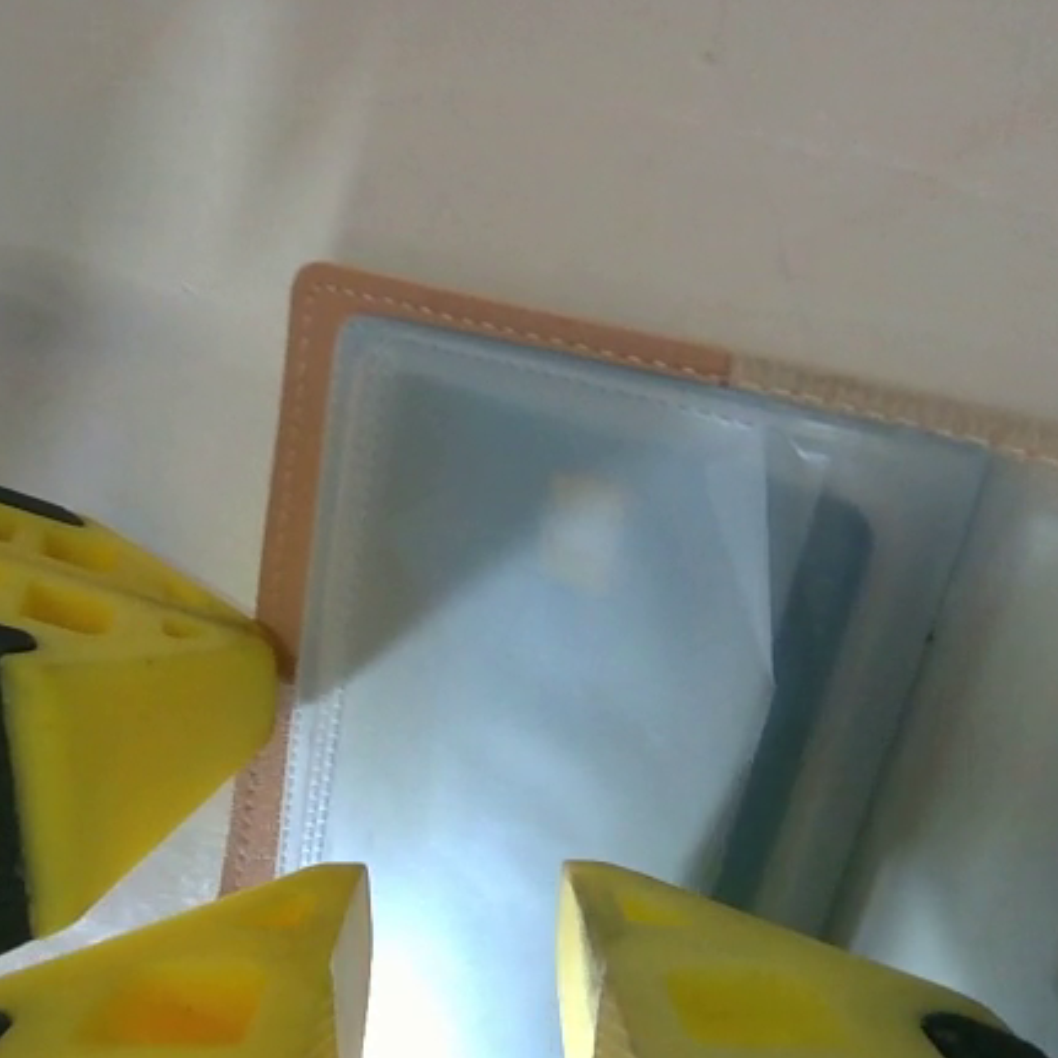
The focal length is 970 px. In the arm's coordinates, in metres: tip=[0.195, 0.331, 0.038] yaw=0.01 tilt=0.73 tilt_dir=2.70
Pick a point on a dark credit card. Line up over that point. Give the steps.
Dark credit card: at (806, 691)
Spot straight below the gripper: (570, 845)
Offset right in the picture ≈ 0.024 m
Offset up in the picture ≈ 0.023 m
Picture right, in the arm's axes = (cos(yaw), sin(yaw)) = (cos(0.01), sin(0.01)) = (1.000, 0.010)
Picture up, in the arm's axes = (-sin(yaw), cos(yaw)) = (-0.010, 1.000)
Move = offset right × picture right + offset up × picture up = 0.024 × (1.000, 0.010) + 0.023 × (-0.010, 1.000) = (0.024, 0.023) m
Target = tip + move = (0.195, 0.331) + (0.024, 0.023) = (0.219, 0.354) m
Length of the move = √(0.024² + 0.023²) = 0.033 m
Already lined up (within 0.02 m)? 0.033 ≥ 0.02, so no
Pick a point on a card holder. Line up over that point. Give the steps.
Card holder: at (506, 691)
Spot straight below the gripper: (570, 845)
Offset right in the picture ≈ -0.009 m
Offset up in the picture ≈ 0.017 m
Picture right, in the arm's axes = (cos(yaw), sin(yaw)) = (cos(0.01), sin(0.01)) = (1.000, 0.010)
Picture up, in the arm's axes = (-sin(yaw), cos(yaw)) = (-0.010, 1.000)
Move = offset right × picture right + offset up × picture up = -0.009 × (1.000, 0.010) + 0.017 × (-0.010, 1.000) = (-0.009, 0.017) m
Target = tip + move = (0.195, 0.331) + (-0.009, 0.017) = (0.186, 0.348) m
Length of the move = √((-0.009)² + 0.017²) = 0.019 m
Already lined up (within 0.02 m)? 0.019 < 0.02, so yes
